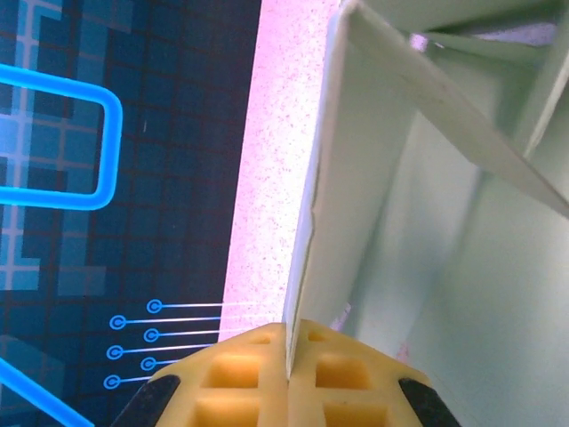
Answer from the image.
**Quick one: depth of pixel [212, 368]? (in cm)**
About 7 cm.

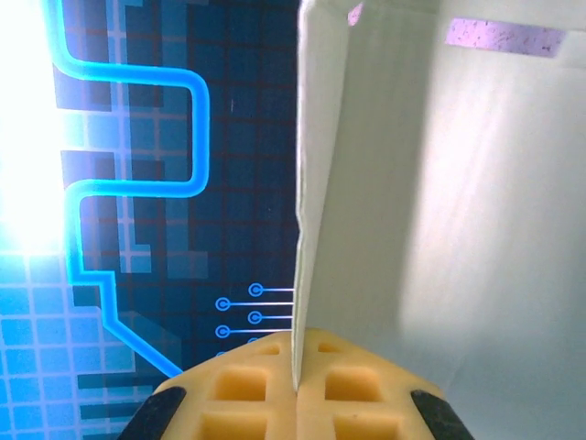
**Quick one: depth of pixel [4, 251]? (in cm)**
About 38 cm.

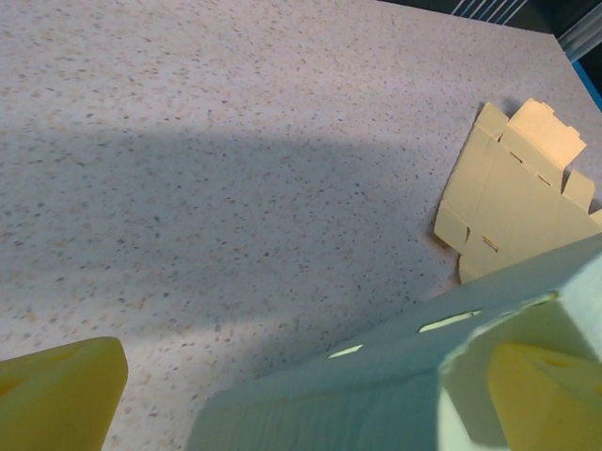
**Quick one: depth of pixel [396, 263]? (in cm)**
About 31 cm.

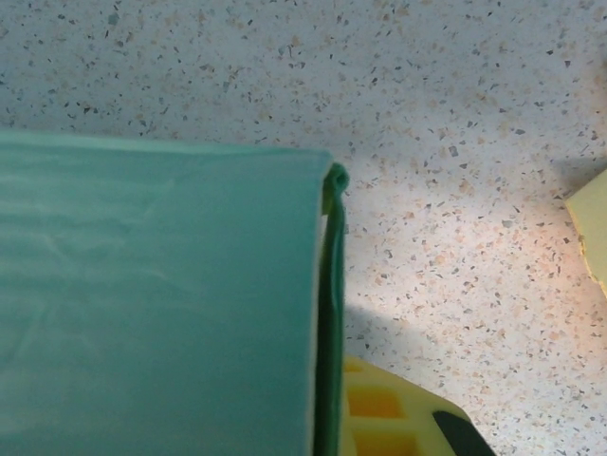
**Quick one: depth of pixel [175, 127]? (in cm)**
About 16 cm.

